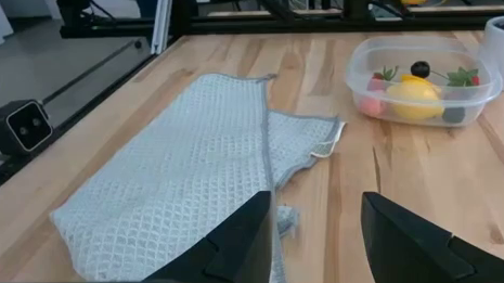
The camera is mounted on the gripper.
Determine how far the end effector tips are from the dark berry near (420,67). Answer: About 40.8 centimeters straight-line.
